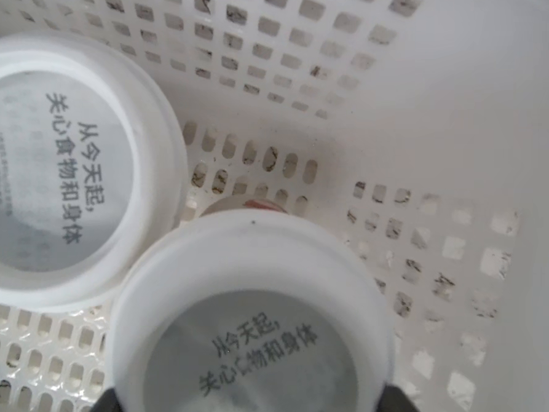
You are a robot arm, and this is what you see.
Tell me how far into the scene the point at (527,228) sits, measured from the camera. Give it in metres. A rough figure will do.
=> Roughly 0.11 m from the viewpoint.
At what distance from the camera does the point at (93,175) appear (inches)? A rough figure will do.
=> Looks like 4 in.
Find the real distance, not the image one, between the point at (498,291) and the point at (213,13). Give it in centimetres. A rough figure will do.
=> I get 11 cm.
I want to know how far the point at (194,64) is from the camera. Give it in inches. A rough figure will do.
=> 6 in, roughly.
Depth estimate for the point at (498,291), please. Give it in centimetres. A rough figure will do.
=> Maybe 11 cm.
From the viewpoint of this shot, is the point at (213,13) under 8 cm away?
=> no
